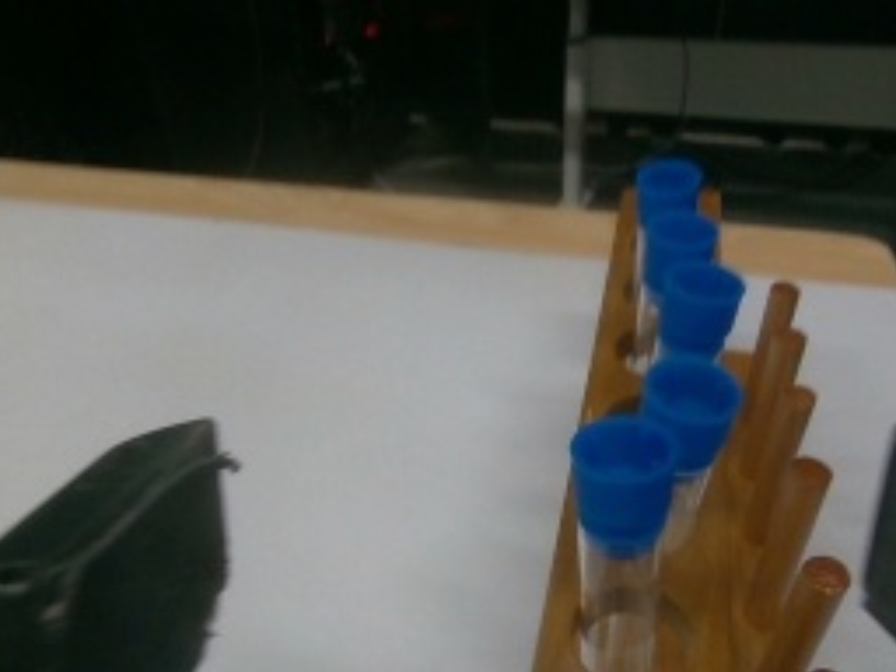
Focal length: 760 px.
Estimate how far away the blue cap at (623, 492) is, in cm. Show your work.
Physical span ≈ 2.1 cm
Edge pixels: (623, 418), (623, 551)
Span in the image = 551 - 418 = 133 px
Depth = focal length · physical span / span in the image = 760 · 2.1 / 133 = 12.0 cm
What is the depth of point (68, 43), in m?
1.435
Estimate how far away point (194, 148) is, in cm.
156.6
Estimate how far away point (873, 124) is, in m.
1.519
